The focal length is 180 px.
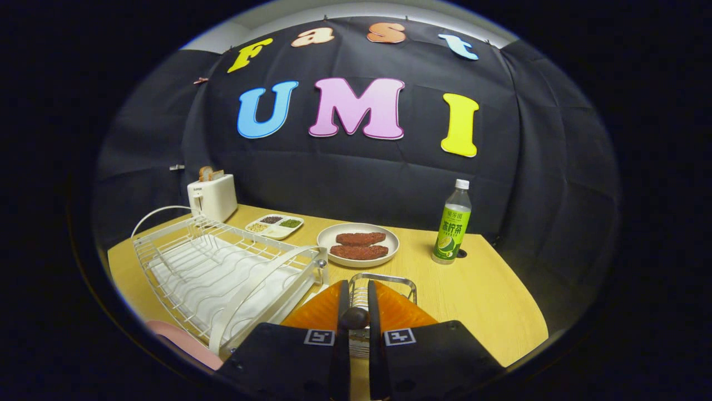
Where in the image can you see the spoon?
(354, 318)

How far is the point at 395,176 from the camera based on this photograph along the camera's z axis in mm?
622

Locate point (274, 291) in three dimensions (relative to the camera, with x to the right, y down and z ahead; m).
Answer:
(-0.141, 0.157, 0.244)

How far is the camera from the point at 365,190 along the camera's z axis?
0.643 metres

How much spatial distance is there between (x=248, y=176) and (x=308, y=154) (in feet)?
1.004

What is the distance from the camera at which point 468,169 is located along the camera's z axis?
0.601 m

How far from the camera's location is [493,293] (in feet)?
0.795

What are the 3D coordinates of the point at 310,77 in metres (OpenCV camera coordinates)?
(-0.204, -0.610, 0.532)

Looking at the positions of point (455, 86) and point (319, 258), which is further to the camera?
point (455, 86)

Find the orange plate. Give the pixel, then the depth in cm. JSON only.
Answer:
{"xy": [311, 314], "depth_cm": 8.5}

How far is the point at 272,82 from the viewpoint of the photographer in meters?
0.540

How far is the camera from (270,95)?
560 mm

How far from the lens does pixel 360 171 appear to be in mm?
627

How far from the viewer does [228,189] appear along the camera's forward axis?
52.5 centimetres

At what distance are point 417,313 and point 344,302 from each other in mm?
47

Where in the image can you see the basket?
[382,280]

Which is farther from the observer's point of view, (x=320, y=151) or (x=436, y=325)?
(x=320, y=151)

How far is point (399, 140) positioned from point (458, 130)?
242 mm

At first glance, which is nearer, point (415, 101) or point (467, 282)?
point (467, 282)

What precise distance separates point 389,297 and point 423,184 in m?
0.576

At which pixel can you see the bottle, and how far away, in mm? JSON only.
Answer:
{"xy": [452, 225], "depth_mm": 339}
